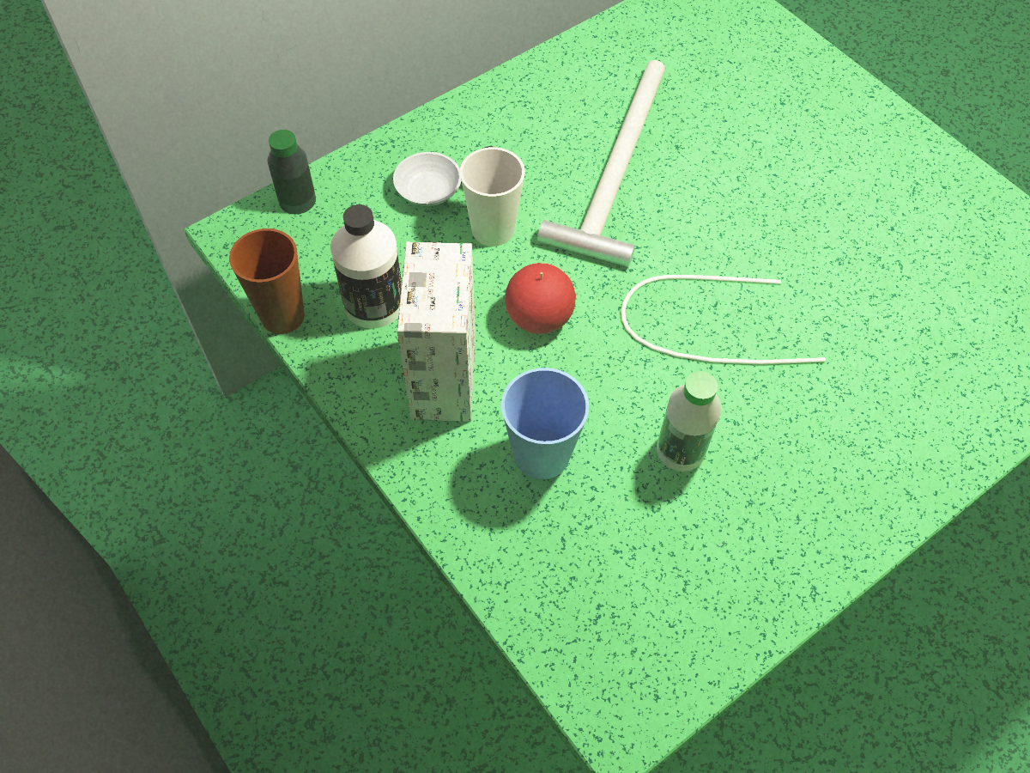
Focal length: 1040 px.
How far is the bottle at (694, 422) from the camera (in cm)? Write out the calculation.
Physical size ≈ 4.9 cm
Opposite edges: (665, 412), (714, 429)
Size in pixels = √((714 − 665)² + (429 − 412)²) = 52 px
Distance = focal length × physical size ÷ size in pixels = 1040 × 4.9 ÷ 52 = 98.0 cm
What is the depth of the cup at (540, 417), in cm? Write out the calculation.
Physical size ≈ 10.8 cm
Opposite edges: (519, 468), (560, 370)
Size in pixels = √((560 − 519)² + (468 − 370)²) = 106 px
Distance = focal length × physical size ÷ size in pixels = 1040 × 10.8 ÷ 106 = 106.0 cm
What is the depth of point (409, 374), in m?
1.018
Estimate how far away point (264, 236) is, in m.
1.090
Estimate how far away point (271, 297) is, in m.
1.079
